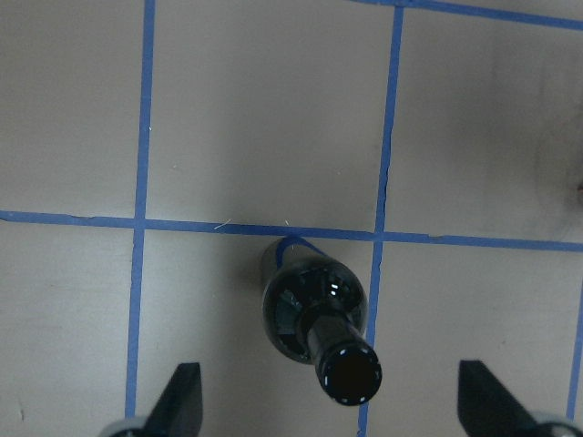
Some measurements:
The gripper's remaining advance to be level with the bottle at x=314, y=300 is 0.09 meters.
